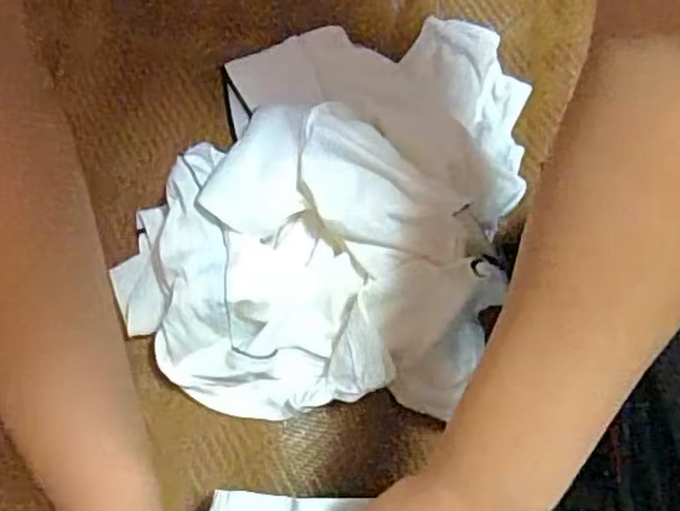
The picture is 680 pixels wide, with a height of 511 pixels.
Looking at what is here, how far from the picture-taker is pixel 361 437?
1.821 ft

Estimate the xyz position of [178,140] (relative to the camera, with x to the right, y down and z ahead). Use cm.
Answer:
(-13.6, -9.7, 60.8)

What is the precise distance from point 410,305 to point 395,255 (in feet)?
0.118

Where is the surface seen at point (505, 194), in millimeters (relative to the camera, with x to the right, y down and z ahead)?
(123, -46, 543)

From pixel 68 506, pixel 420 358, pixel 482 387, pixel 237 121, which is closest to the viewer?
pixel 68 506

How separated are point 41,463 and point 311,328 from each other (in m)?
0.267

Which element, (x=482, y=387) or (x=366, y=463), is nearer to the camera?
(x=482, y=387)

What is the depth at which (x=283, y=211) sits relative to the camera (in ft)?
1.705

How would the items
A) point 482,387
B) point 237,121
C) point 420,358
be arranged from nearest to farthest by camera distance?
1. point 482,387
2. point 420,358
3. point 237,121

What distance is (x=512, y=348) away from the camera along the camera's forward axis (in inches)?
12.46

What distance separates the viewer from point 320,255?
21.53 inches

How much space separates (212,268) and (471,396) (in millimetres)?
238

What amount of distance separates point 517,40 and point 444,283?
0.803 feet

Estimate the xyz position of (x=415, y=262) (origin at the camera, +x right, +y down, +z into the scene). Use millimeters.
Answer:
(53, 5, 513)

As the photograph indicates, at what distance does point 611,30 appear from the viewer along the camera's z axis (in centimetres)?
27.3

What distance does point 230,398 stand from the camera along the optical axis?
21.51 inches

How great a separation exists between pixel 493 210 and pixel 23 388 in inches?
13.86

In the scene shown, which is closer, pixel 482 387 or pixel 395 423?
pixel 482 387

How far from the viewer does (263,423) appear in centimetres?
55.4

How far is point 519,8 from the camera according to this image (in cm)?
62.7

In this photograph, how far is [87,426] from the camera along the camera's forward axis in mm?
295

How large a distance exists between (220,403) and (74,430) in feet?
0.848

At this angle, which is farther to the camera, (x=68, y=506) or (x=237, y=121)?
(x=237, y=121)
